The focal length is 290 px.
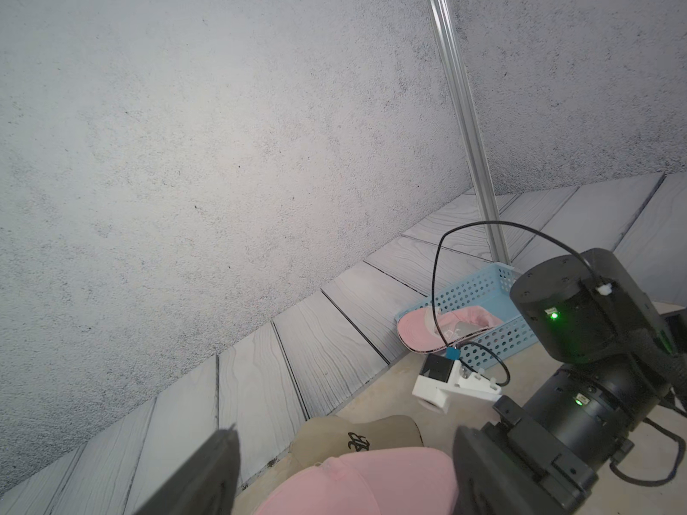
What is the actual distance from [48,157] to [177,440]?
1.626ft

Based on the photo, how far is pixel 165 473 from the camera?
1.497 feet

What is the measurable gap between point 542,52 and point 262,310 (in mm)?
748

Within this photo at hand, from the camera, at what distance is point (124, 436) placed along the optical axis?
0.567 m

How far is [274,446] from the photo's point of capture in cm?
54.3

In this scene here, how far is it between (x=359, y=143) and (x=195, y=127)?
338mm

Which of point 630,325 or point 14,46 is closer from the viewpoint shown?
point 630,325

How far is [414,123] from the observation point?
730mm

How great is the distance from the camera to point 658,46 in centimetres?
46.9

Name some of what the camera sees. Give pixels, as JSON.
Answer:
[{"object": "beige cap", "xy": [360, 434]}]

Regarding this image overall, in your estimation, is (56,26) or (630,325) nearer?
(630,325)

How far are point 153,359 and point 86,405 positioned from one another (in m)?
0.152

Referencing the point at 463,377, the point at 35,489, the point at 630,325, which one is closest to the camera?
the point at 630,325

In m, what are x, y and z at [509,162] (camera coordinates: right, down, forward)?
(0.401, -0.213, 0.723)

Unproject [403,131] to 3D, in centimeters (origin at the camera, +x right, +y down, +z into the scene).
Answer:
(14.5, -28.2, 71.9)

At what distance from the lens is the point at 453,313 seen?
59.3 cm

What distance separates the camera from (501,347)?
1.766 ft

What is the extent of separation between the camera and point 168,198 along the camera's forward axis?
20.91 inches
